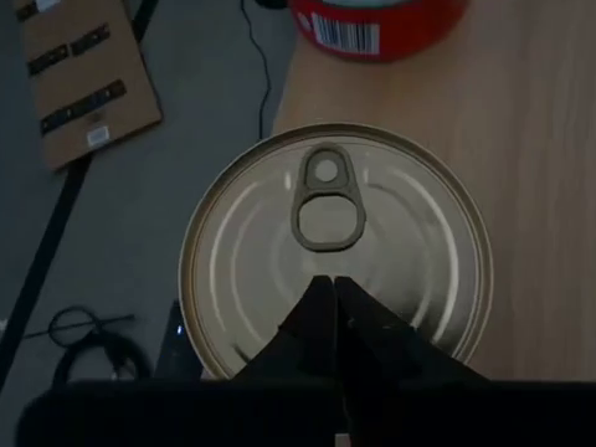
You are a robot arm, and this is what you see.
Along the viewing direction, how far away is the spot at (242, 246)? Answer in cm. 11.9 cm.
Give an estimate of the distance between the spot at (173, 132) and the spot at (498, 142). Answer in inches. 54.2 in.
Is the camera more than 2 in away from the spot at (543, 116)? Yes.
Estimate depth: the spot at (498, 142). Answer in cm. 13.8 cm.
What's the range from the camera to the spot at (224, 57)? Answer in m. 1.433 m.
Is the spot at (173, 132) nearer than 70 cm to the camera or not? No.
